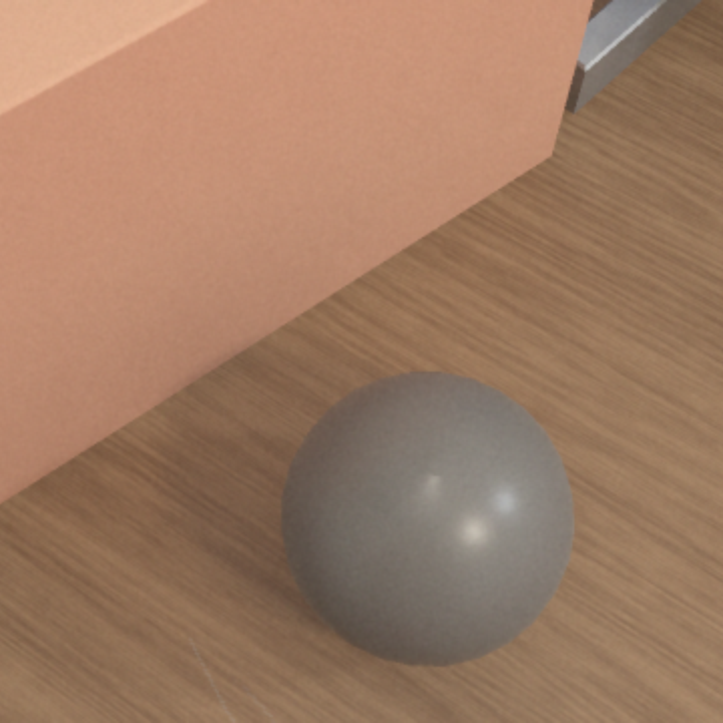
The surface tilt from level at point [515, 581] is 52 deg.
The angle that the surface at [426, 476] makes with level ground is 7 deg.
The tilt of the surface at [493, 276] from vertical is 90 deg.
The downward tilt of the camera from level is 66 deg.
